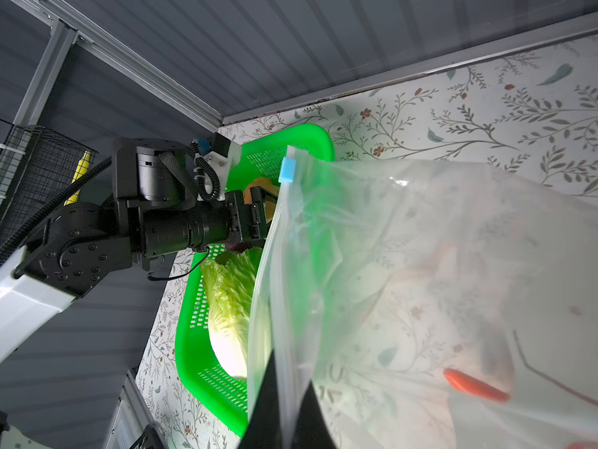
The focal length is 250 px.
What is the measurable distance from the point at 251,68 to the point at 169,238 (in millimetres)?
414

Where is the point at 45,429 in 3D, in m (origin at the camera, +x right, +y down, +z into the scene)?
(-0.599, 0.453, 0.574)

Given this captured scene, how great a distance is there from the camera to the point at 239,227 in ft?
1.045

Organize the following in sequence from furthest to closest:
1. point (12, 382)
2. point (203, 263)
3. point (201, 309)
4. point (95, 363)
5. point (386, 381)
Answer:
point (95, 363) → point (12, 382) → point (201, 309) → point (203, 263) → point (386, 381)

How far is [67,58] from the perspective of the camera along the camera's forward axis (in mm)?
519

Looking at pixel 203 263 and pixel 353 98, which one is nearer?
pixel 203 263

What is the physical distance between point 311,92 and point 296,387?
57.1 centimetres

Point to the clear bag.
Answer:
(447, 253)

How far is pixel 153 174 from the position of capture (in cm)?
24.3

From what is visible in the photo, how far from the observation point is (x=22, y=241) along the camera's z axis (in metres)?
0.225

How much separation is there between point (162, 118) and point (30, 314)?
591mm

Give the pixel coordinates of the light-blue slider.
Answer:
(288, 171)

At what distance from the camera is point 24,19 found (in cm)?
46.6

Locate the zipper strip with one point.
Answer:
[271, 249]

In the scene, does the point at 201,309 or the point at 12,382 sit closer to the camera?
the point at 201,309

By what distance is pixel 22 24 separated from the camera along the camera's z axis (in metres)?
0.464

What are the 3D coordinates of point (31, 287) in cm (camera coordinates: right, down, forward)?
(-23.7, 5.2, 21.2)

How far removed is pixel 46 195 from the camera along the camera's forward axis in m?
0.511

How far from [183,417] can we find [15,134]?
24.38 inches

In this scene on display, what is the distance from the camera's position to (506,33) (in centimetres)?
32.9
